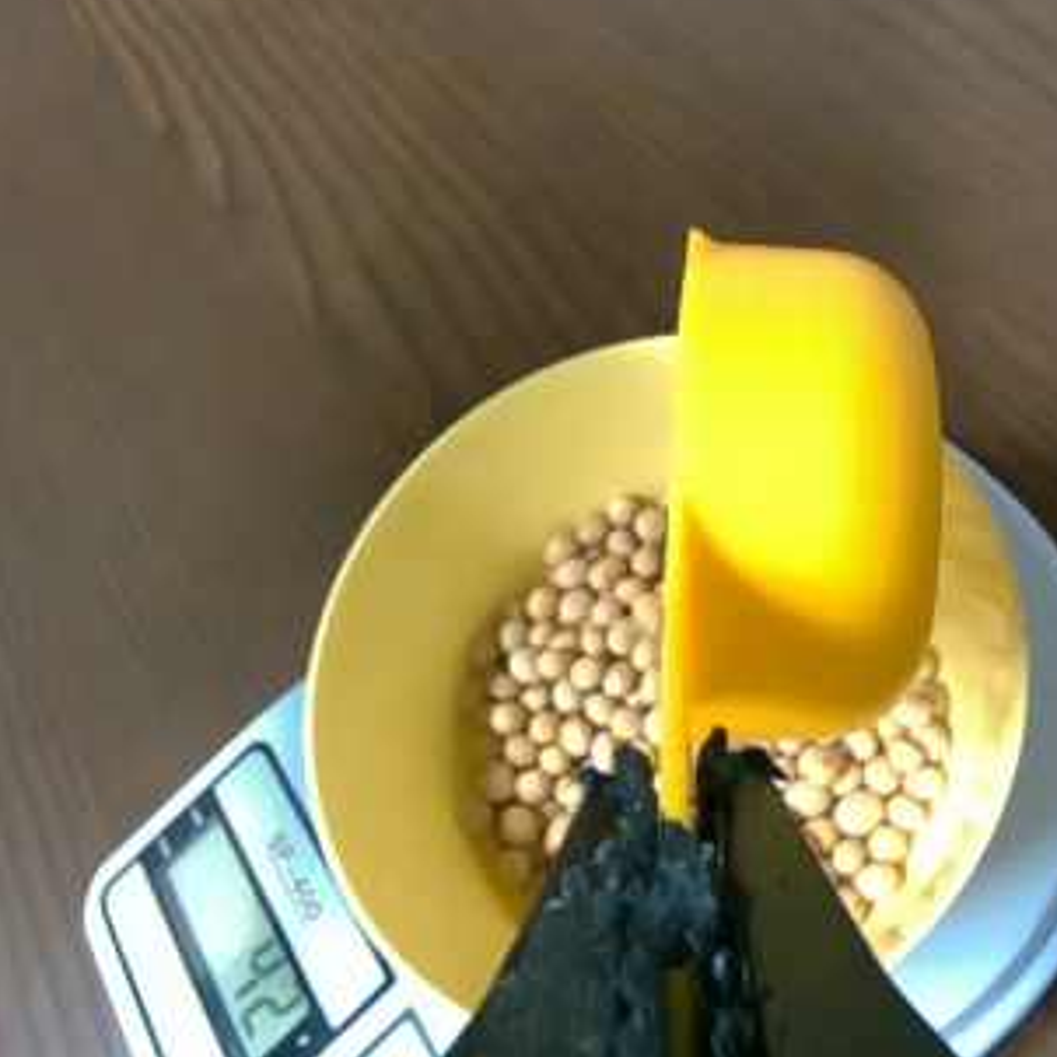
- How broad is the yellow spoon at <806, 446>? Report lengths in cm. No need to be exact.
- ~3 centimeters.
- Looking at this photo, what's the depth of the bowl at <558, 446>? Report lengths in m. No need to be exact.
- ~0.22 meters.
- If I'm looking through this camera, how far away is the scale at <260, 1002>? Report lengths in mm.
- ~238 millimeters.
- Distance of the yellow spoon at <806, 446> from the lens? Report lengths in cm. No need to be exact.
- ~11 centimeters.
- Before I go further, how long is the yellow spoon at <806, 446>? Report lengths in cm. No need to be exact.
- ~5 centimeters.
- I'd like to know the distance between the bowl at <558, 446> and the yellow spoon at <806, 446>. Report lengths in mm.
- ~119 millimeters.
